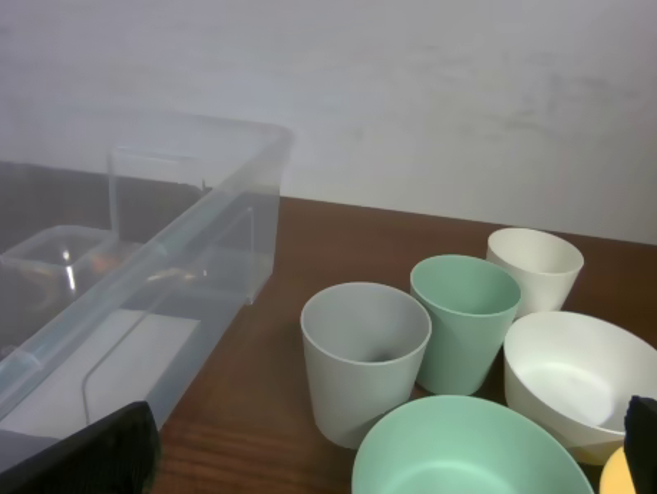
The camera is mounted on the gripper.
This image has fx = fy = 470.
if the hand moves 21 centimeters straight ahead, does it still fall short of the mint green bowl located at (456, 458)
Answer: No
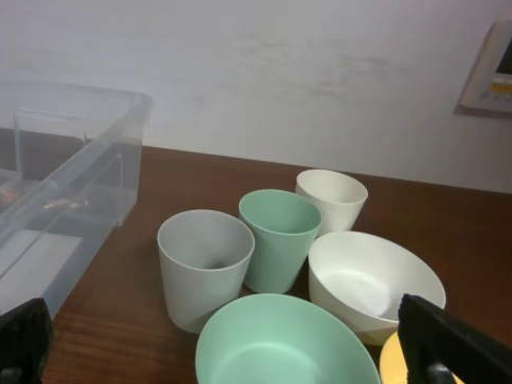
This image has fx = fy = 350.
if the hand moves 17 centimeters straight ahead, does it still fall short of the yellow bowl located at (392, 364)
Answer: No
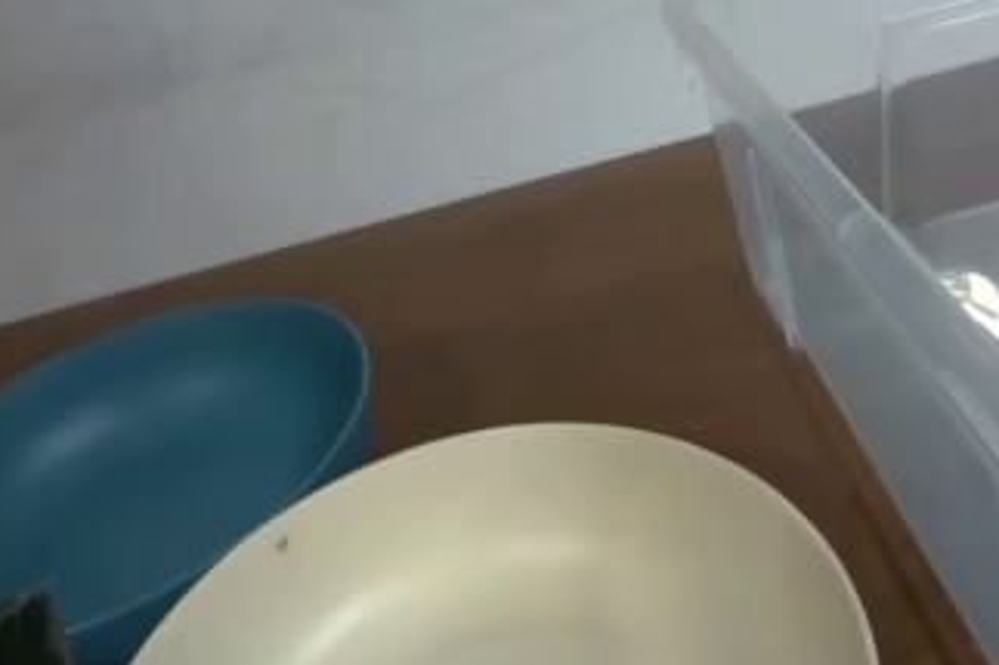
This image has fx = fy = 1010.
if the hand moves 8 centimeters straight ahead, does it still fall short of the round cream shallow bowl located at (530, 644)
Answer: Yes
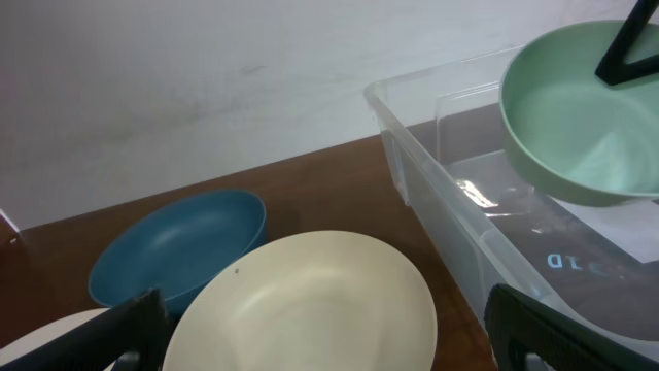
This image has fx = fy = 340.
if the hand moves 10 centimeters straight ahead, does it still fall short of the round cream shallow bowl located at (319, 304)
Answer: Yes
